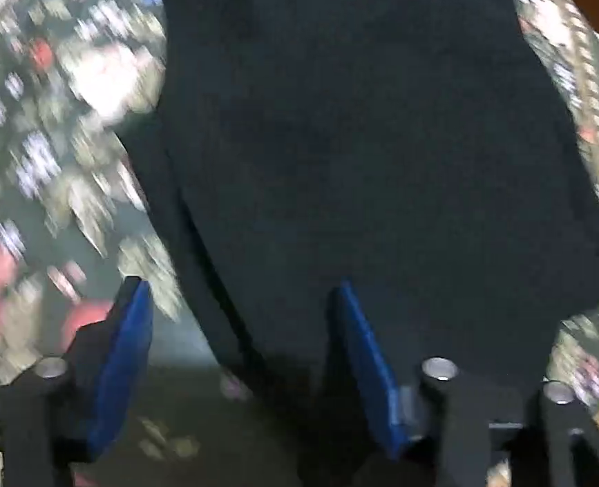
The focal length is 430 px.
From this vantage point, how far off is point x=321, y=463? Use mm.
I'd estimate 133 mm.
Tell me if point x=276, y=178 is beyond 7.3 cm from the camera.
yes
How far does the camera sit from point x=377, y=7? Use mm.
The depth is 207 mm.
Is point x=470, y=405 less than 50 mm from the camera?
no
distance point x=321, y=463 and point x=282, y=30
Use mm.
My estimate is 187 mm.
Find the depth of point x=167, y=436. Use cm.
It's about 13.1 cm away.
